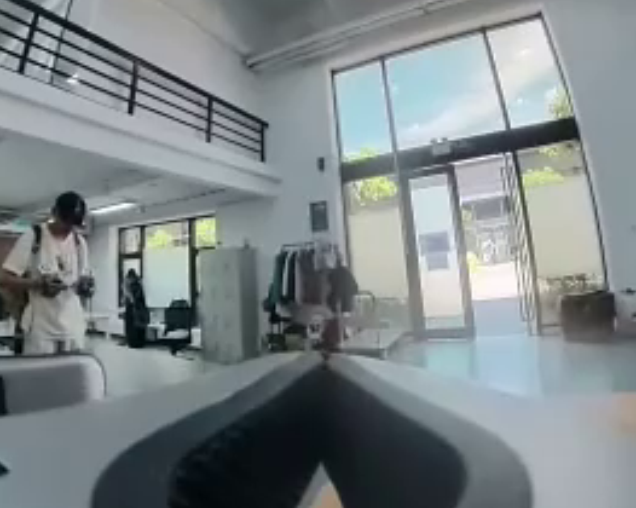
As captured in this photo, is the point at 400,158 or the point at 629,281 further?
the point at 400,158

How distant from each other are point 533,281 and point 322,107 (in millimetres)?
3664

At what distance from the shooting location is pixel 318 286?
15.370ft

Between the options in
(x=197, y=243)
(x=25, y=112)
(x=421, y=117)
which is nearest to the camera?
(x=25, y=112)

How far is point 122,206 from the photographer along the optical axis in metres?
4.92

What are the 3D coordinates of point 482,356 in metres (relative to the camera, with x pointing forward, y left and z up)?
(3.565, -1.649, -1.094)

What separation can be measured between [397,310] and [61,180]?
4.62 meters

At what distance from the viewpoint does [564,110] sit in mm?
3639

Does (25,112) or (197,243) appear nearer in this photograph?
(25,112)

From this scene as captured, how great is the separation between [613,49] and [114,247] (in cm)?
851.5

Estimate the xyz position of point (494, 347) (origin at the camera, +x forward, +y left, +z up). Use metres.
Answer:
(3.810, -1.907, -1.076)

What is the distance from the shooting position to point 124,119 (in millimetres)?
3061

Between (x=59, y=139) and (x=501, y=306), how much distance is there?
490.0cm

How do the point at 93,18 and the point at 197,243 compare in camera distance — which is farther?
the point at 197,243

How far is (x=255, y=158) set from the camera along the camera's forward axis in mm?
5171

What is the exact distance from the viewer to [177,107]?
383.1cm

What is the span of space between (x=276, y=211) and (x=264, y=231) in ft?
1.13

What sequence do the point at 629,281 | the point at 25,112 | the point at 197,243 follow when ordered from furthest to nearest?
1. the point at 197,243
2. the point at 629,281
3. the point at 25,112

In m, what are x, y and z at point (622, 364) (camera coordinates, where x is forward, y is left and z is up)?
(2.507, -2.470, -1.028)

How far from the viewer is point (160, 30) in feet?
12.12

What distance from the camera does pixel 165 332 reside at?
5213mm

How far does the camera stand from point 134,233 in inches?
266.31

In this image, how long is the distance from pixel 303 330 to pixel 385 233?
164.7cm
